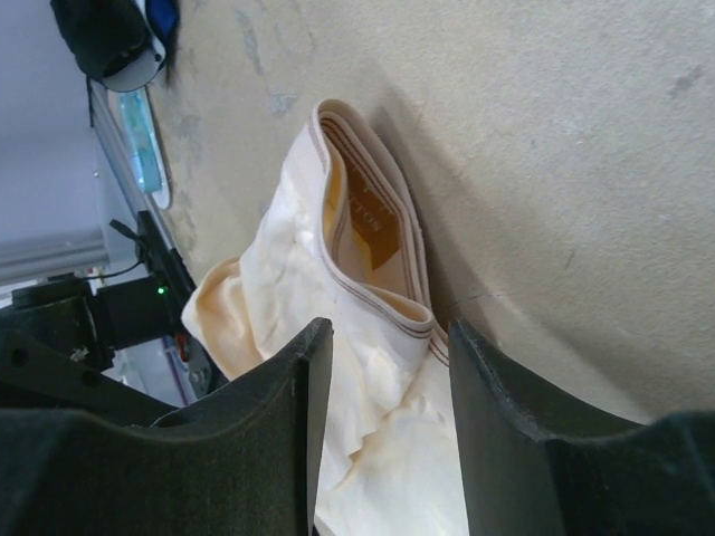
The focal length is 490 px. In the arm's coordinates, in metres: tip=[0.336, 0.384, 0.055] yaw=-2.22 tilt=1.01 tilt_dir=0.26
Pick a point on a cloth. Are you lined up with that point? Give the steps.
Cloth: at (332, 262)
Spot straight below the gripper: (424, 313)
Error right in the image ≈ -0.031 m
Error up in the image ≈ 0.013 m
Image right, in the arm's axes = (cos(yaw), sin(yaw)) = (cos(-2.22), sin(-2.22)) = (-0.605, -0.797)
Image up, in the arm's axes = (-sin(yaw), cos(yaw)) = (0.797, -0.605)
Move = error right * image right + error up * image up = -0.031 * (-0.605, -0.797) + 0.013 * (0.797, -0.605) = (0.029, 0.017) m
Target = tip + move = (0.336, 0.384) + (0.029, 0.017) = (0.365, 0.401) m
Distance to move = sqrt(0.029^2 + 0.017^2) = 0.034 m
Lined up (within 0.02 m)? 0.034 >= 0.02, so no
